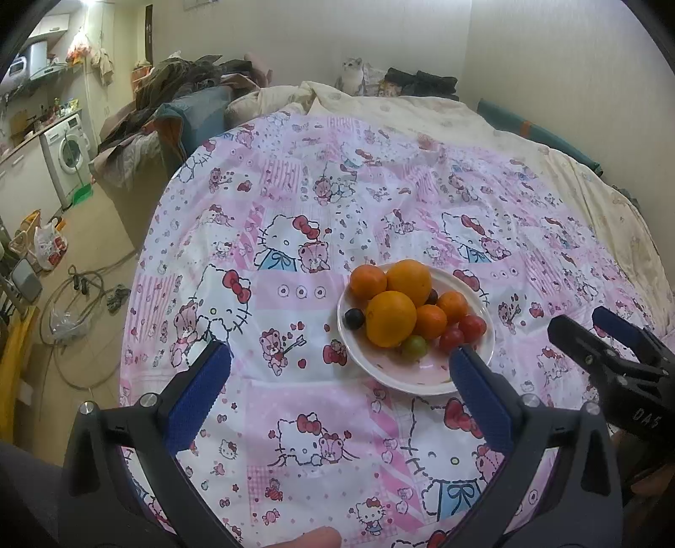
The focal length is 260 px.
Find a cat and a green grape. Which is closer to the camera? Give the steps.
Cat: at (352, 74), depth ≈ 108.1 cm
Green grape: at (414, 347), depth ≈ 26.7 cm
Comparison: 26.7 < 108.1
Answer: green grape
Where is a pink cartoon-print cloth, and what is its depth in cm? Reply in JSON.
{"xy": [321, 236], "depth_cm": 39.4}
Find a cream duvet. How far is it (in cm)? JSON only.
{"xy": [422, 110], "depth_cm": 108.6}
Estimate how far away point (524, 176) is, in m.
0.68
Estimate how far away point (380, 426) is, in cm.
21.8
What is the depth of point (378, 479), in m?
0.18
